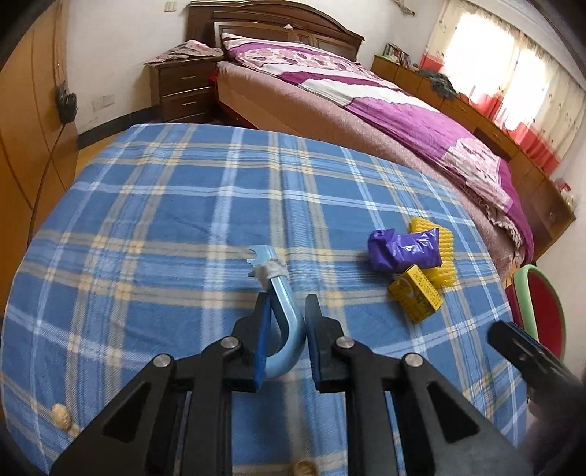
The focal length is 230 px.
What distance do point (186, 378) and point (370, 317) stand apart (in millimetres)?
133

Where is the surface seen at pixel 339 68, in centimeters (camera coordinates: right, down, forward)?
(41.0, -144.6, 143.2)

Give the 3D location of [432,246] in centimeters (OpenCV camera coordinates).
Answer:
(12.3, 0.4, 16.8)

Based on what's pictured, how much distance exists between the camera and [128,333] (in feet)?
0.353

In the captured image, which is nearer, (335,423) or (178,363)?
(178,363)

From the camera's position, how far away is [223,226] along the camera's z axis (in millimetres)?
175

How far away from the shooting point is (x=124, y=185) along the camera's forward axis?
0.584 feet

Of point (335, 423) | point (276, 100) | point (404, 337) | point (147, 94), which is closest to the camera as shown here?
point (335, 423)

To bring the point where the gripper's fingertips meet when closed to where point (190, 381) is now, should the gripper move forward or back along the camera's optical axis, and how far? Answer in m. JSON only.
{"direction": "back", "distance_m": 0.069}

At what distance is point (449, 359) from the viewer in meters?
0.139

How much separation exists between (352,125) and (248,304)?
2.563 ft

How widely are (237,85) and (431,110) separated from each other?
1.504 metres

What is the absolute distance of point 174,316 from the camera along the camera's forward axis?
12.4 centimetres

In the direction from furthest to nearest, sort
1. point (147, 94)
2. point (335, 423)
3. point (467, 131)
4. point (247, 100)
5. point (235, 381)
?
point (467, 131) > point (147, 94) > point (247, 100) > point (335, 423) > point (235, 381)

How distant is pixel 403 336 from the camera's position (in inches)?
5.81

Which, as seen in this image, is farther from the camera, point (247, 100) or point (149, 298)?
point (247, 100)

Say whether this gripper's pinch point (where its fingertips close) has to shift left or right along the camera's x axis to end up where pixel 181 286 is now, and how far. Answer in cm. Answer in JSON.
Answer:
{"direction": "left", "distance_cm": 7.3}

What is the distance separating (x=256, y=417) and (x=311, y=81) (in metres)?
1.178

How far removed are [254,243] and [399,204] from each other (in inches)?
7.38

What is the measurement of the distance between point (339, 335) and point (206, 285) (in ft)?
0.316

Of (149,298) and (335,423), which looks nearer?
(335,423)

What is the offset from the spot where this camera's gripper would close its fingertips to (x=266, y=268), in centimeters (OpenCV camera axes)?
(-1.4, -2.0, 0.1)

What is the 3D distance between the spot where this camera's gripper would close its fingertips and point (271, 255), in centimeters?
3.1

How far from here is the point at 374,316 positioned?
0.506 ft

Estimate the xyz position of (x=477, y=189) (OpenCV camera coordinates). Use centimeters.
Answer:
(60.3, -17.1, 52.4)

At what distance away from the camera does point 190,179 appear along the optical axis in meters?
0.201

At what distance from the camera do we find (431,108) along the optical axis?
141.6cm
